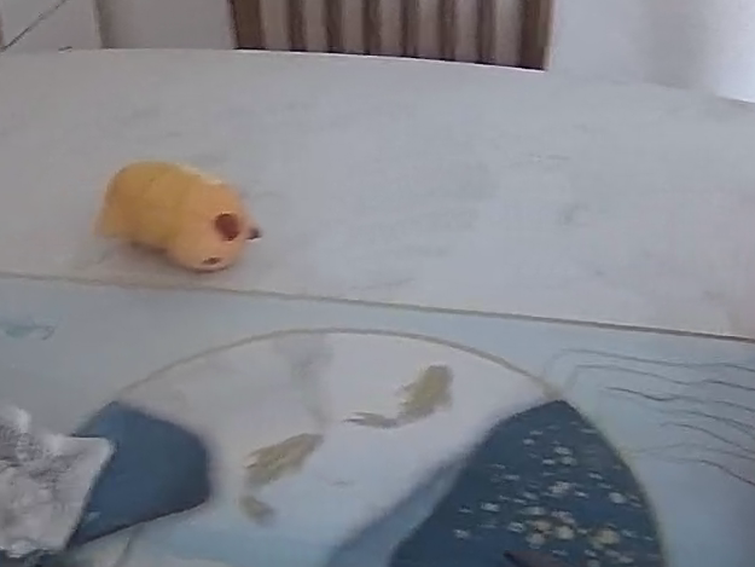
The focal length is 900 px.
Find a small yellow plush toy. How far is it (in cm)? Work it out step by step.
Position in the image: (173, 208)
Opposite edges: (108, 185), (247, 242)
Size in pixels = √((247 - 108)² + (242 - 185)²) = 150 px
True size ≈ 7.7 cm
Depth = focal length × true size / size in pixels = 900 × 7.7 / 150 = 46.2 cm
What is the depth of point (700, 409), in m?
0.354
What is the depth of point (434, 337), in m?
0.403
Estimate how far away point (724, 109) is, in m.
0.568
